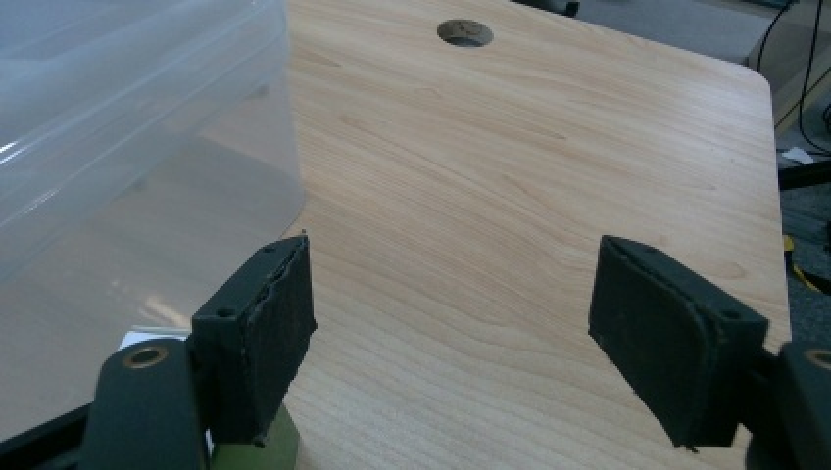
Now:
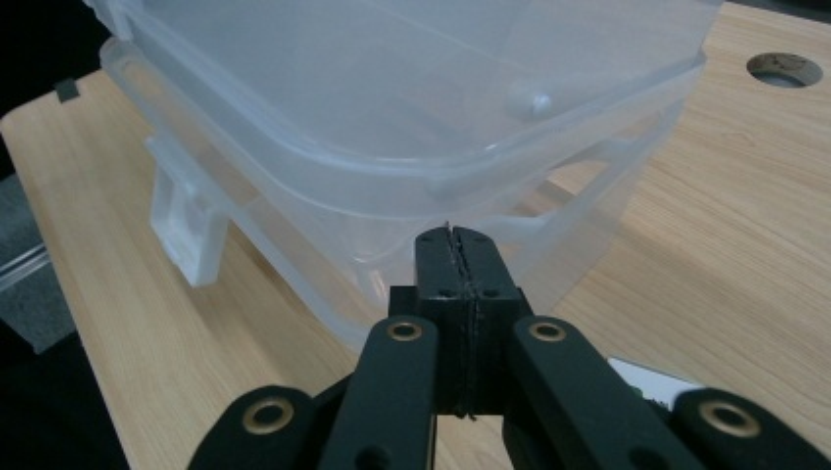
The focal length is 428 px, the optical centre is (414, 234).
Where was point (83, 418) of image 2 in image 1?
out of view
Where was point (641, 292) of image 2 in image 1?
[333, 253]
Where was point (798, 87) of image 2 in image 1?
[476, 46]
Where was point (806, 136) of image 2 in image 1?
[481, 87]
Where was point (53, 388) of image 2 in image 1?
out of view
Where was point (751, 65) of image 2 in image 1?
[442, 30]
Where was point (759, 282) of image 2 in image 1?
[443, 221]
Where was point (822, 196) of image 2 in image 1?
[492, 136]
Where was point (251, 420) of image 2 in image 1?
on the gripper
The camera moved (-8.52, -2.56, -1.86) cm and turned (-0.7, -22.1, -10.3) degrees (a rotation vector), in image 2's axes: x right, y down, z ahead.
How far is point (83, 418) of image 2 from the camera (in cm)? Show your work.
Match in image 1: out of view, so can't triangulate
Estimated depth ~ 29.7 cm
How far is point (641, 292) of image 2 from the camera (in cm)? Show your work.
Match in image 1: (333, 253)
Lens distortion: small
With the camera's turn undone = (333, 253) rotated by (0.7, 22.1, 10.3) degrees = (498, 248)
Disparity in x = 498 - 641 = -143 px
Pixels from centre = 498 - 414 = 84 px
Depth = (focal length * move right - pixels from centre * move ahead) / disparity = (428 * (-8.52) - 84 * (-1.86)) / (-143) = (-3646.56 - (-156.24)) / (-143) = -3490.32 / (-143) = 24.4 cm
